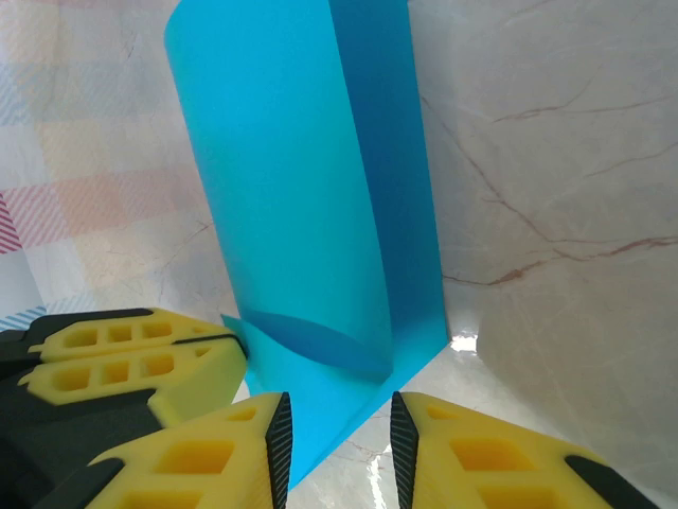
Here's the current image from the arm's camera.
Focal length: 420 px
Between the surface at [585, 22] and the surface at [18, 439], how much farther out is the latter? around 4 centimeters
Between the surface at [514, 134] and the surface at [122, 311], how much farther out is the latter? around 8 centimeters
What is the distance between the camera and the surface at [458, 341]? around 10 centimeters
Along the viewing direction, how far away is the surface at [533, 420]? around 9 centimeters
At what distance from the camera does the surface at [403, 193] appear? around 9 centimeters
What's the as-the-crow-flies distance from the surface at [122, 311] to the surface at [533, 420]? around 14 centimeters
